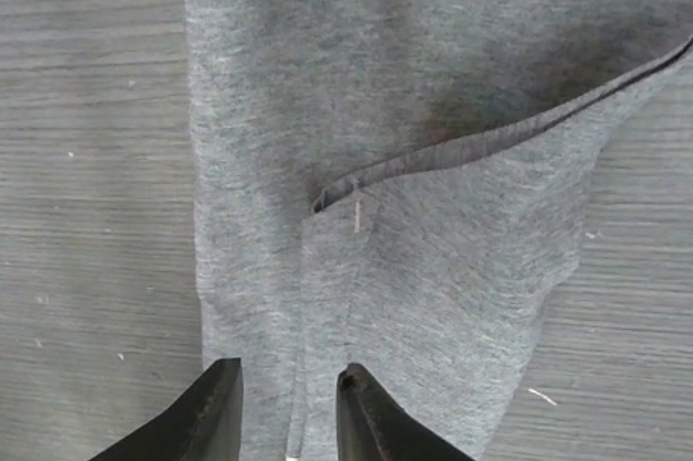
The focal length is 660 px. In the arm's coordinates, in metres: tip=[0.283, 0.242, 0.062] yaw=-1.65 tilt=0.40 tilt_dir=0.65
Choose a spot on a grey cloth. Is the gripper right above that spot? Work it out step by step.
Grey cloth: at (428, 57)
Where the gripper would land: (327, 281)
Gap right in the image ≈ 0.020 m
Gap up in the image ≈ 0.060 m
Image right, in the arm's axes = (cos(yaw), sin(yaw)) = (cos(-1.65), sin(-1.65)) = (-0.079, -0.997)
Image up, in the arm's axes = (-sin(yaw), cos(yaw)) = (0.997, -0.079)
Move = gap right * image right + gap up * image up = 0.020 * (-0.079, -0.997) + 0.060 * (0.997, -0.079) = (0.058, -0.025) m
Target = tip + move = (0.283, 0.242) + (0.058, -0.025) = (0.341, 0.217) m
Distance to move = sqrt(0.058^2 + (-0.025)^2) = 0.063 m
Lined up (within 0.02 m)? 0.063 >= 0.02, so no
